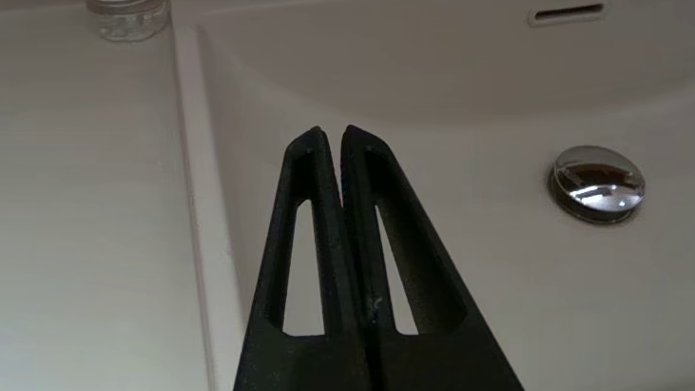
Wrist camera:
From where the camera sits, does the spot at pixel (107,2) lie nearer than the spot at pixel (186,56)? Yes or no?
No
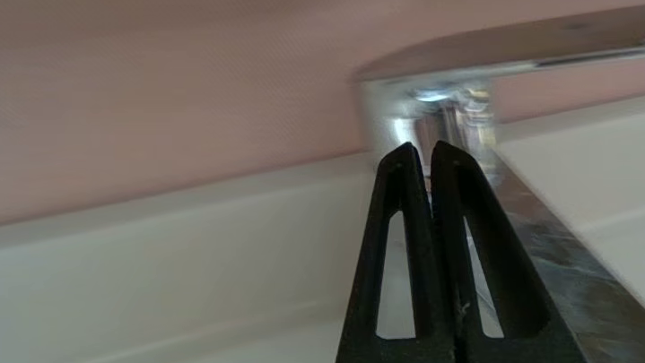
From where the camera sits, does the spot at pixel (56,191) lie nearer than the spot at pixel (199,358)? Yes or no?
Yes
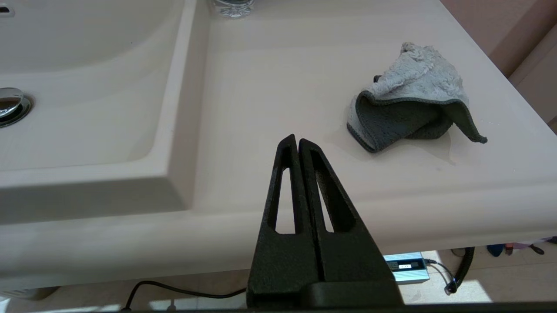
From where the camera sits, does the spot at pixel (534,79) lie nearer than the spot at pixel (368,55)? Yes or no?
No
